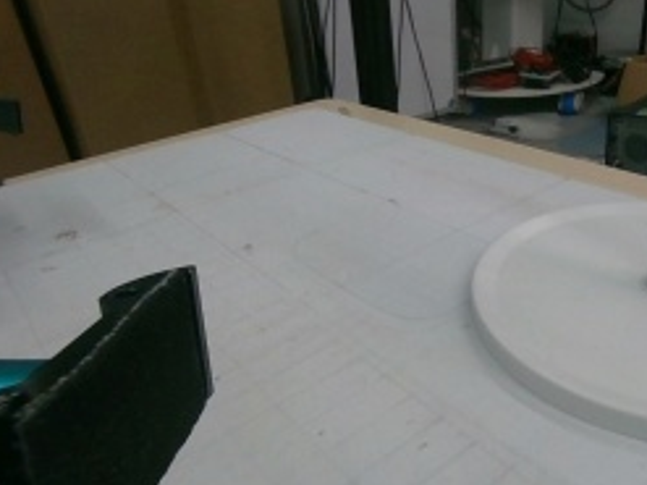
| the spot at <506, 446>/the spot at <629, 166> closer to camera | the spot at <506, 446> |
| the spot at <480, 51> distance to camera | 3.06 metres |
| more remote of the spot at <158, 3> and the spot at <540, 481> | the spot at <158, 3> |
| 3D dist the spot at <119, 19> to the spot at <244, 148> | 1.39 metres |
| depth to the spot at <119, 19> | 1.81 metres |
